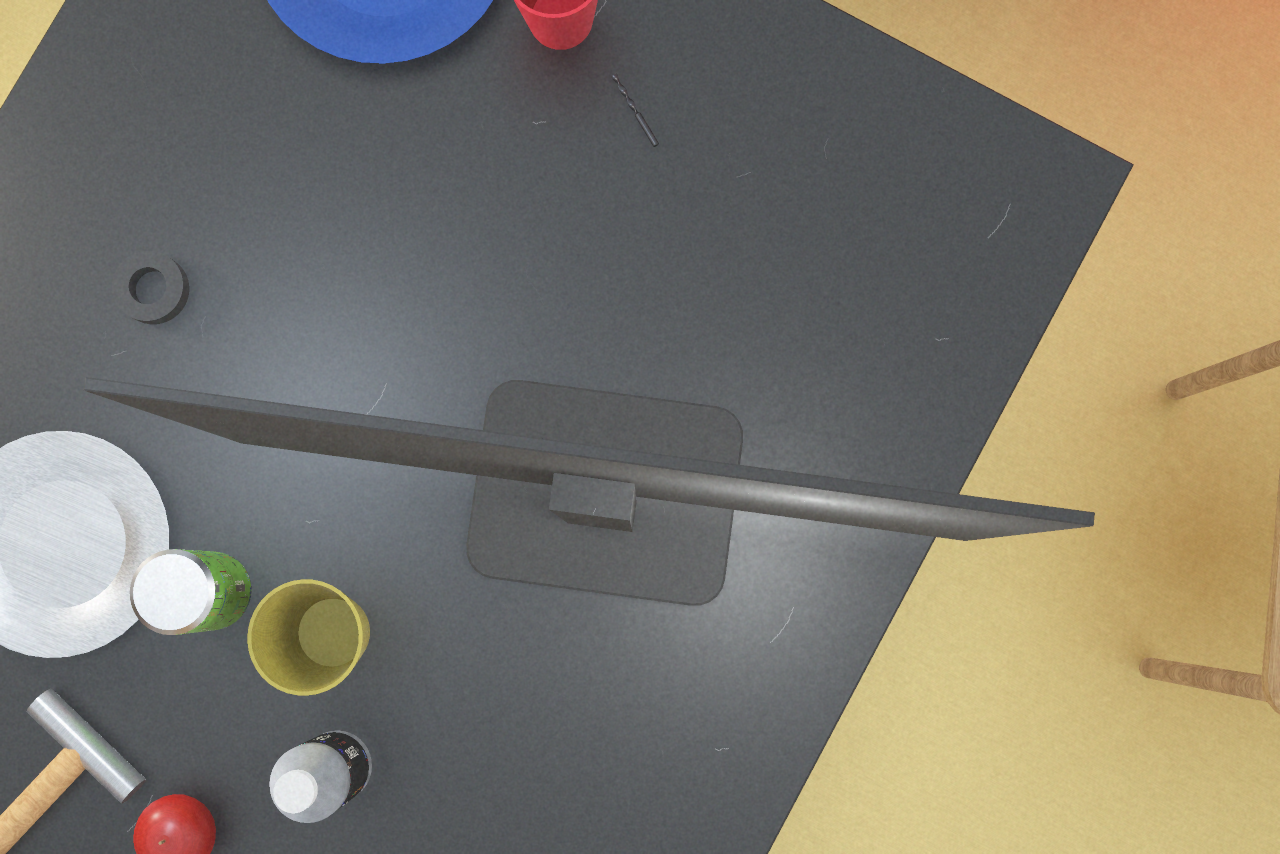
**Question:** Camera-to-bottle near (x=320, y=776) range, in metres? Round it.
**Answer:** Approximately 1.2 m

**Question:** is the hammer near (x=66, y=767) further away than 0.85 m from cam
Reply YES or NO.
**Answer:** YES

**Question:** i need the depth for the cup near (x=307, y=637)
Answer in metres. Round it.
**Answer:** Approximately 1.3 m

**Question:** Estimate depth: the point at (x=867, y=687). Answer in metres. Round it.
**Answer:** Approximately 2.1 m

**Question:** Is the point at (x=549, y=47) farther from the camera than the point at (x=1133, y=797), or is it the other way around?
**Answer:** The point at (x=1133, y=797)

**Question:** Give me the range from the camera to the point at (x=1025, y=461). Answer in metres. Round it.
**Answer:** Approximately 2.2 m

